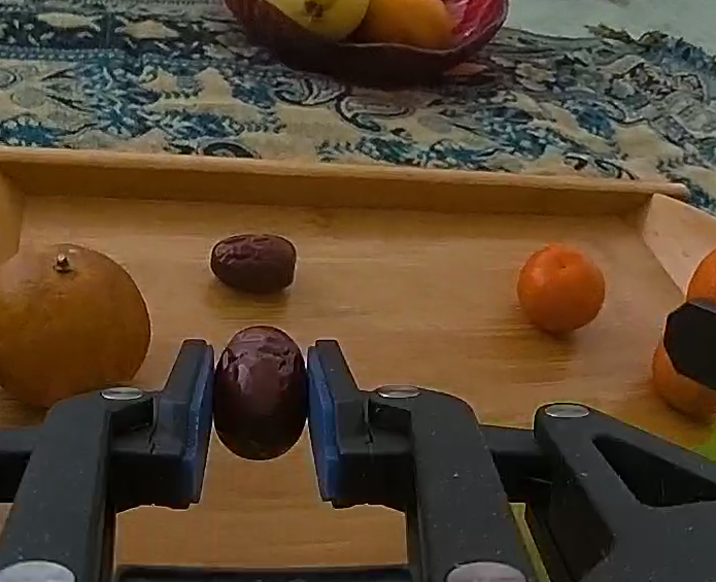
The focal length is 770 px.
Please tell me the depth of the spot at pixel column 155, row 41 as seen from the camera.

43.5 centimetres

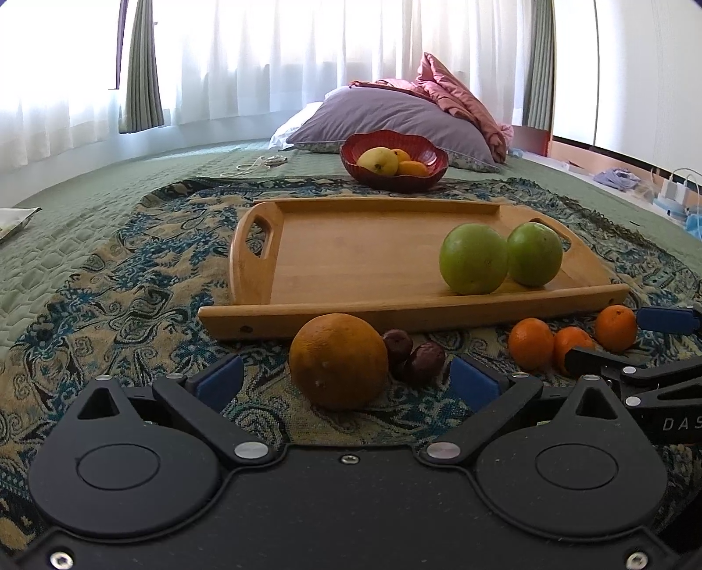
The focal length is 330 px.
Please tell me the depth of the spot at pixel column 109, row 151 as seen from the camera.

122.1 centimetres

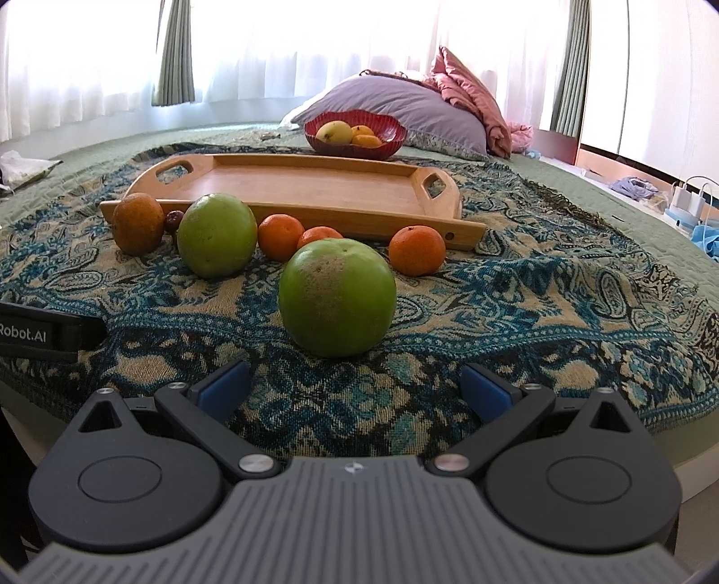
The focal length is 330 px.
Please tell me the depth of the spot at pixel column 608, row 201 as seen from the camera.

66.3 centimetres

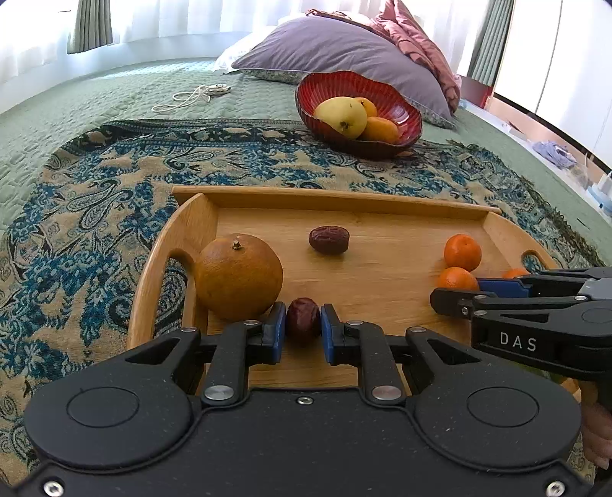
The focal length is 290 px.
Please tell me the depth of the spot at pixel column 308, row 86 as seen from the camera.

42.9 centimetres

